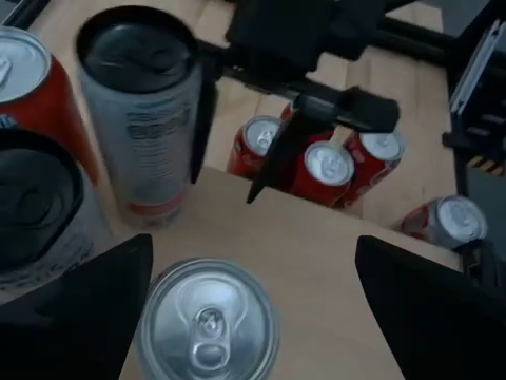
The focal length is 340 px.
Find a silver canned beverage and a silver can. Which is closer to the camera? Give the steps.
Silver canned beverage: pixel (136, 43), depth ≈ 14.8 cm
Silver can: pixel (5, 226), depth ≈ 11.0 cm
Comparison: 11.0 < 14.8
Answer: silver can
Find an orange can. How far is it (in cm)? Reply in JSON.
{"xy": [0, 75], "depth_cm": 17.1}
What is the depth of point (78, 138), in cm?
21.9
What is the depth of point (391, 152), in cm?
38.3
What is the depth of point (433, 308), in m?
0.073
